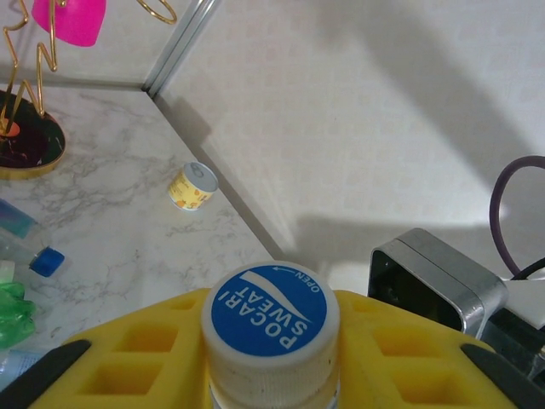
I want the one farther from the camera, the spot at pixel (318, 339) or the spot at pixel (19, 33). -> The spot at pixel (19, 33) is more distant.
Depth-wise, the spot at pixel (542, 122) or the spot at pixel (162, 107): which comes first? -> The nearer one is the spot at pixel (542, 122).
What's the camera's distance to the spot at pixel (114, 253)? -> Close to 48 cm.
Roughly how far is the spot at pixel (25, 166) from the spot at pixel (114, 253) in the actual scene? -> ~16 cm
